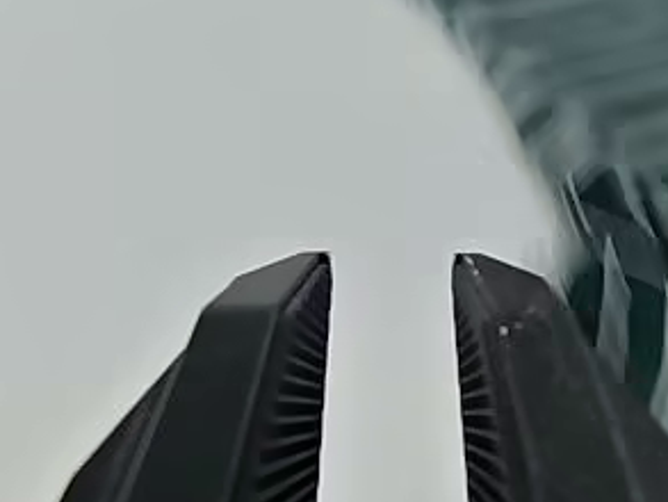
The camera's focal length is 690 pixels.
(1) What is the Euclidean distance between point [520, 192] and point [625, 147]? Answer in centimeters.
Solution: Around 4.6 centimeters, point to point.
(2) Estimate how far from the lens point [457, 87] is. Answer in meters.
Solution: Close to 0.259 meters.
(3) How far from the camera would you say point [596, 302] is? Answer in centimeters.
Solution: 18.8 centimeters, roughly.
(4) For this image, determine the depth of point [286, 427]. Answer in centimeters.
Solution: 6.8 centimeters.
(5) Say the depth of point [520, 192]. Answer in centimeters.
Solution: The depth is 21.9 centimeters.
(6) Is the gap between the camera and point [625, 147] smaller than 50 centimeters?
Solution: Yes
